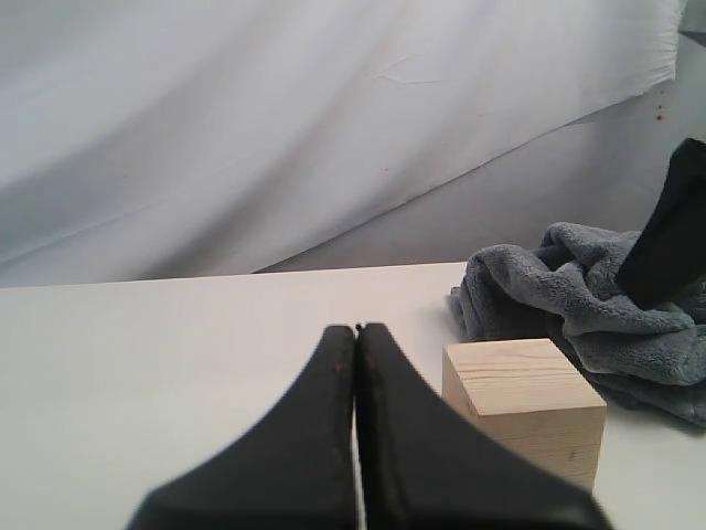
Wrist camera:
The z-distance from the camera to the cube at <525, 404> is 0.245 m.
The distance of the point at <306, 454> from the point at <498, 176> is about 0.739 m.
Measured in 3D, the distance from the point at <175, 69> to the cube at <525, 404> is 0.535 m.
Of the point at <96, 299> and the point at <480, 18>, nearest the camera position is the point at <96, 299>.
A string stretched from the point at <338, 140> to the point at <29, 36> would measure 0.353 m.
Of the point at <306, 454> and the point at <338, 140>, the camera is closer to the point at <306, 454>.
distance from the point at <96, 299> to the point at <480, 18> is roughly 0.536 m
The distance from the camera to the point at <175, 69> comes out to 0.618 m.
